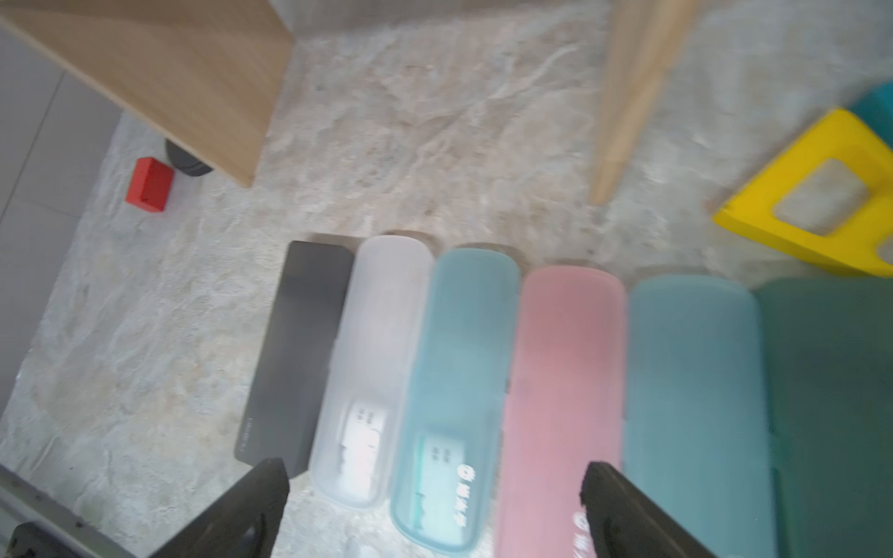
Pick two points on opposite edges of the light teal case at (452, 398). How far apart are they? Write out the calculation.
Actual span ~ 8.0 cm
Edge pixels: (409, 391), (503, 408)
Span in pixels = sqrt((503 - 409)**2 + (408 - 391)**2) = 96 px
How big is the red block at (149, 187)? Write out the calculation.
Actual span ~ 6.3 cm
Edge pixels: (143, 208), (157, 160)
Span in pixels = sqrt((157 - 143)**2 + (208 - 160)**2) = 50 px
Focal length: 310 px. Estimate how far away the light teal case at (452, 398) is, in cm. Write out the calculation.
Depth = focal length * actual span / span in pixels = 310 * 8.0 / 96 = 25.8 cm
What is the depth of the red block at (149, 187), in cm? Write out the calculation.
Depth = focal length * actual span / span in pixels = 310 * 6.3 / 50 = 39.1 cm
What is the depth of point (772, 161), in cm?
23.0
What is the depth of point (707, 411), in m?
0.200
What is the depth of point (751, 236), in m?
0.222
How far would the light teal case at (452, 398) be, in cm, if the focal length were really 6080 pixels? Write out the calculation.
Depth = focal length * actual span / span in pixels = 6080 * 8.0 / 96 = 506.7 cm
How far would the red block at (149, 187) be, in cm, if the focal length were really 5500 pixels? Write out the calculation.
Depth = focal length * actual span / span in pixels = 5500 * 6.3 / 50 = 693.0 cm
